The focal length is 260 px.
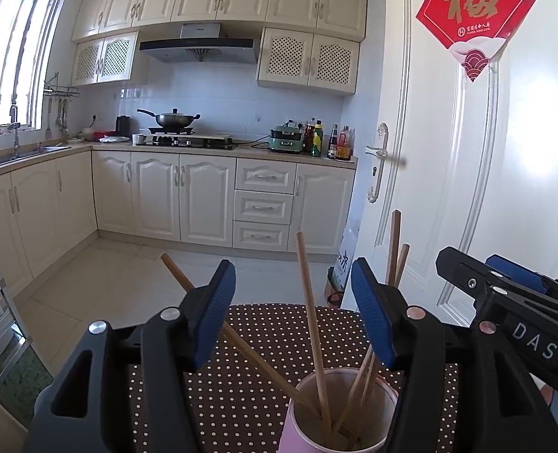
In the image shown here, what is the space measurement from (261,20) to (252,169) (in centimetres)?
109.8

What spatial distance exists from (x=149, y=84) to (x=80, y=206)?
1207mm

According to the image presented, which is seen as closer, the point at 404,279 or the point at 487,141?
the point at 487,141

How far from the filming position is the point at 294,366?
11.68 inches

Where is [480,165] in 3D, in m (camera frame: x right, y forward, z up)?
(0.377, 0.369, 0.106)

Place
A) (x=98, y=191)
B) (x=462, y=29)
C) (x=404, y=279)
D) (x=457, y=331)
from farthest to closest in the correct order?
(x=98, y=191) > (x=404, y=279) > (x=462, y=29) > (x=457, y=331)

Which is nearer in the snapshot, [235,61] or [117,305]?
[117,305]

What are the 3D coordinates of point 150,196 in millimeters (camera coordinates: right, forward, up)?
(-934, 1715, 200)

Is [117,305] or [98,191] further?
[98,191]

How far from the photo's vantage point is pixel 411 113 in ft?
1.897

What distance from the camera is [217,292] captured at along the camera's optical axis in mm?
100

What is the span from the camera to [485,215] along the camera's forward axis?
373 millimetres

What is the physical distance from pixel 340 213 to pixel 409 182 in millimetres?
1197

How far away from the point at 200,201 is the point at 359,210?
3.490ft

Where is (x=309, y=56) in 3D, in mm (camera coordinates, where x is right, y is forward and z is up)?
(214, 1616, 1252)

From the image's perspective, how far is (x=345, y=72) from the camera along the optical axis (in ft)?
5.468

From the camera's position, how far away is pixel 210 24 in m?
1.429

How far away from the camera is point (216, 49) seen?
1.485 metres

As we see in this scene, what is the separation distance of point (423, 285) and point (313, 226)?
1.311 meters

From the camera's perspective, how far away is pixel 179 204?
174.8cm

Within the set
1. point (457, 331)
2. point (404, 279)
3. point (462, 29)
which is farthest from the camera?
point (404, 279)

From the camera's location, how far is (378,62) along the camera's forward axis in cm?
131.9

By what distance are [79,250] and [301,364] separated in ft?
6.509
